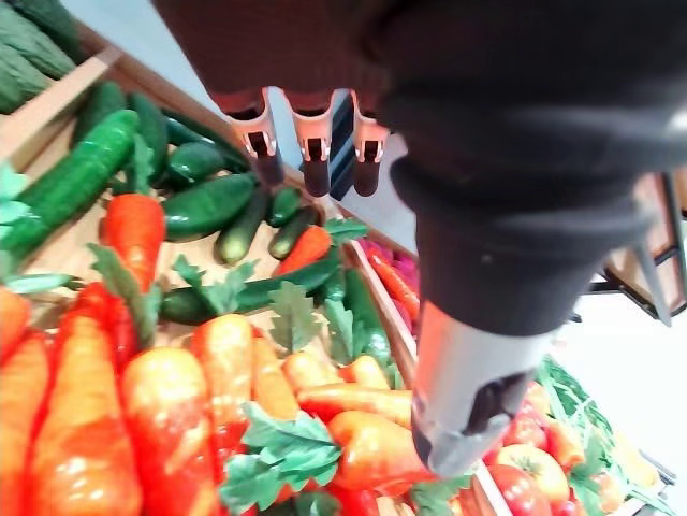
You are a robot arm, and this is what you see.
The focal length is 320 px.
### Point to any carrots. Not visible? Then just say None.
(220, 380)

